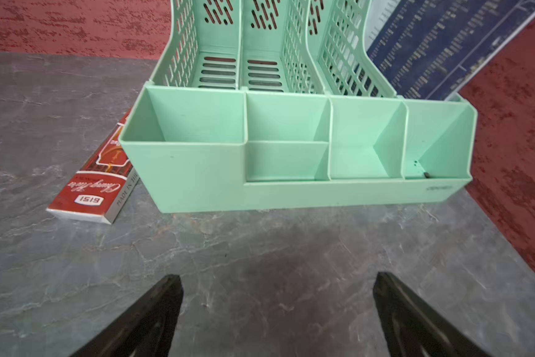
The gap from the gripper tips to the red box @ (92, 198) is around 188 millimetres.
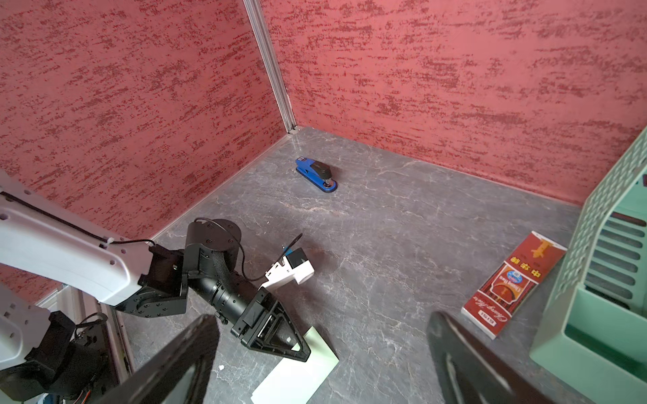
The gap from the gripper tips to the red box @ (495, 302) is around 363 millimetres.
